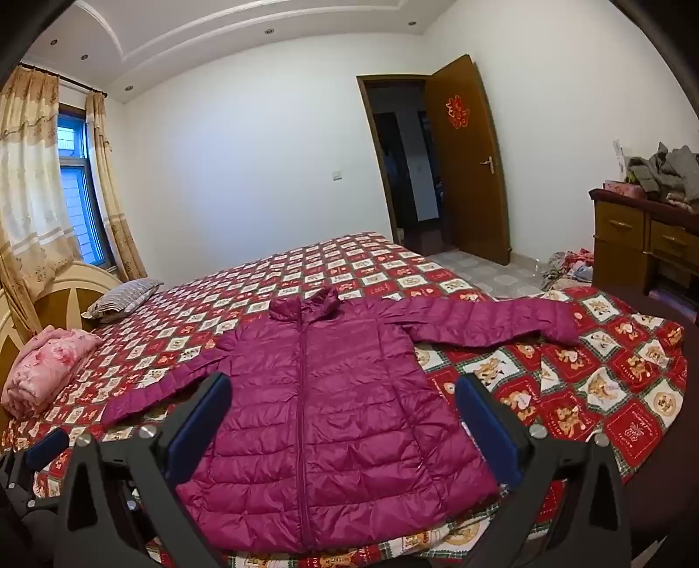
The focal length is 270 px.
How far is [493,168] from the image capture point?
185.6 centimetres

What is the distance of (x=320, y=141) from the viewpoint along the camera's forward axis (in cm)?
220.4

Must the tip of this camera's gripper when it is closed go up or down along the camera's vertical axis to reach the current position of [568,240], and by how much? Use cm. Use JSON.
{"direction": "up", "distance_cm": 45.9}

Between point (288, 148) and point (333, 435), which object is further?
point (288, 148)

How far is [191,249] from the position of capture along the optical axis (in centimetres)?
226.7

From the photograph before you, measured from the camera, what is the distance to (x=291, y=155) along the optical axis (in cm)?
219.9

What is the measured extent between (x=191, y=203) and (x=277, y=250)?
983 mm

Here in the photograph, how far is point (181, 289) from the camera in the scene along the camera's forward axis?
1.489 m

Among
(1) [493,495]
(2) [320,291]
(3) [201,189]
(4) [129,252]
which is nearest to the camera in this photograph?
(1) [493,495]

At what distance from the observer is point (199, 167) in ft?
6.666

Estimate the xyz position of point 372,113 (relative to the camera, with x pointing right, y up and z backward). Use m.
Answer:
(0.306, 1.833, -2.186)

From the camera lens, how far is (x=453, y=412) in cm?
31.1

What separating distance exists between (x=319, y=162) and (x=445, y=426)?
2.466 m

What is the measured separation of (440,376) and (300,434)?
0.231 meters

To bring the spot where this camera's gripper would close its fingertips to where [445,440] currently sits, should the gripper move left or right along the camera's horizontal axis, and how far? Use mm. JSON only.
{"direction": "right", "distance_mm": 129}

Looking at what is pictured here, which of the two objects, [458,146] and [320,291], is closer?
[320,291]

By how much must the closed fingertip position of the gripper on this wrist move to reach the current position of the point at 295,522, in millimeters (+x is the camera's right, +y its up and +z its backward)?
(-52, -213, -87)

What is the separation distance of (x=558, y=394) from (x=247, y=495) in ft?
1.402

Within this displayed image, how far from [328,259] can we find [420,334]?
2.601ft

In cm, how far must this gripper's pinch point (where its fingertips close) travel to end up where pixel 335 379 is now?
31.6

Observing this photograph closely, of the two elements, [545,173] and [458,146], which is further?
[458,146]

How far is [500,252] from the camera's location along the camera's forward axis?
2.186 metres

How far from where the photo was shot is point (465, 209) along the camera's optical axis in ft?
8.198

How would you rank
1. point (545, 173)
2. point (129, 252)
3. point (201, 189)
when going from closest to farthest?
point (545, 173)
point (129, 252)
point (201, 189)

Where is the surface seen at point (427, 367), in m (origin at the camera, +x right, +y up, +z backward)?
(0.142, -0.116, -0.420)

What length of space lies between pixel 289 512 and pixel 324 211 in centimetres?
245.5

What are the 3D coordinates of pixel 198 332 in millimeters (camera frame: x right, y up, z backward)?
(-467, -112, -786)
